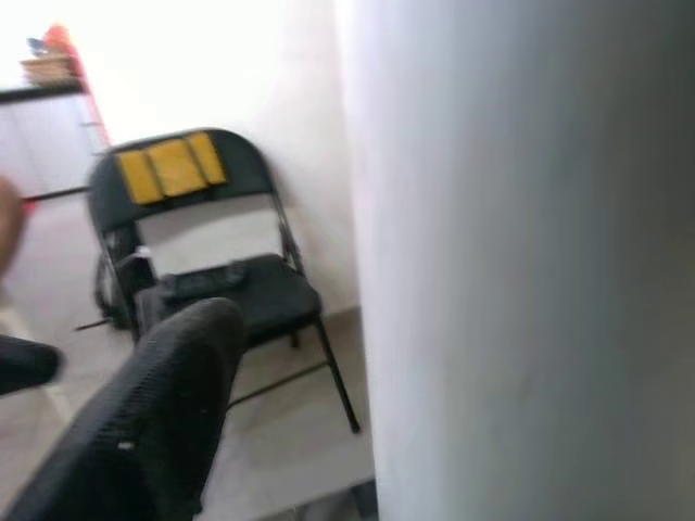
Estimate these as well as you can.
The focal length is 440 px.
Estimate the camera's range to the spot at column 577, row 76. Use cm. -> 11 centimetres.
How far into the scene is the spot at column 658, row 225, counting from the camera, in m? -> 0.12 metres.
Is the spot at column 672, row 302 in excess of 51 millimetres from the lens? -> Yes.
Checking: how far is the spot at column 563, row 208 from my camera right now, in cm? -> 12 centimetres.
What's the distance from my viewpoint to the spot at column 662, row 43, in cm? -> 10 centimetres.
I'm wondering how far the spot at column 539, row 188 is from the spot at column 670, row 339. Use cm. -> 6 centimetres.
